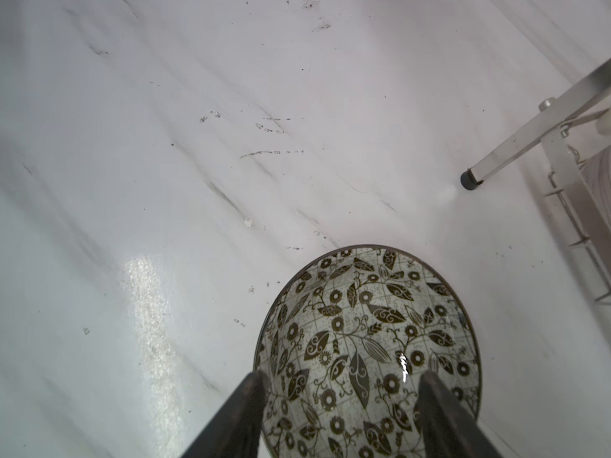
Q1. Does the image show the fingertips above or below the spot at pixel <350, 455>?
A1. above

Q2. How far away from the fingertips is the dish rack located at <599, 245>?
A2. 6.3 inches

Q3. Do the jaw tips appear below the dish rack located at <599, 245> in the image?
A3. yes

